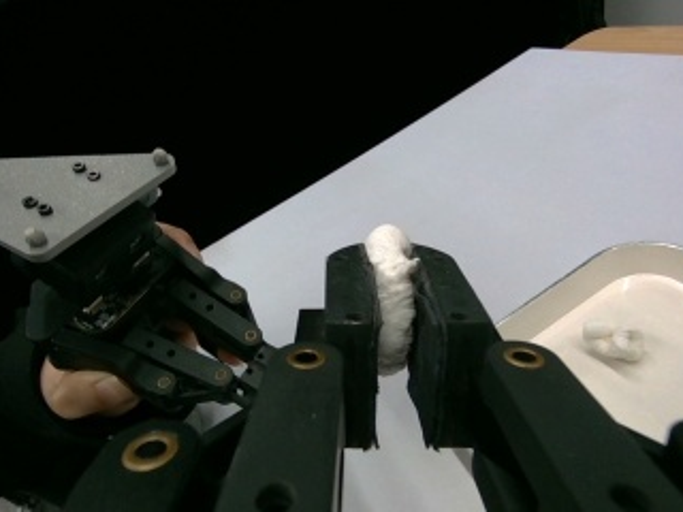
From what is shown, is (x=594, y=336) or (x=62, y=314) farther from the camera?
(x=594, y=336)

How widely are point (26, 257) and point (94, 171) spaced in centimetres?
3.7

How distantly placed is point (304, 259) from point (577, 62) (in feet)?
1.167

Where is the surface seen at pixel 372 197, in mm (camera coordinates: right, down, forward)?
(30, -57, 451)

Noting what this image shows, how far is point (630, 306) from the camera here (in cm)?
23.7

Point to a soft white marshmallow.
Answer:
(389, 289)

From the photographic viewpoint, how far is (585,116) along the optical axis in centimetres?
39.8

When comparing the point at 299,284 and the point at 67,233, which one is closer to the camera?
the point at 67,233

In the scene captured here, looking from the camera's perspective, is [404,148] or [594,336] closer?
[594,336]

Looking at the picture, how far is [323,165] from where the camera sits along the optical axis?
1.017 meters

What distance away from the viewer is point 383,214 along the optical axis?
0.420 metres

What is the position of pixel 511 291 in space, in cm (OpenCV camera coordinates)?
(10.4, 2.2, 28.3)

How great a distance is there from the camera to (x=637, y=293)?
0.791ft

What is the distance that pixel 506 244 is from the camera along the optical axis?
318mm

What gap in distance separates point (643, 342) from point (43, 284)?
0.273 metres

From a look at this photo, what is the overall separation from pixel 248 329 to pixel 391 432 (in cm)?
10.2

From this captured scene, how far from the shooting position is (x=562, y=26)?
1.050 meters

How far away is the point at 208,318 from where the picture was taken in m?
0.198
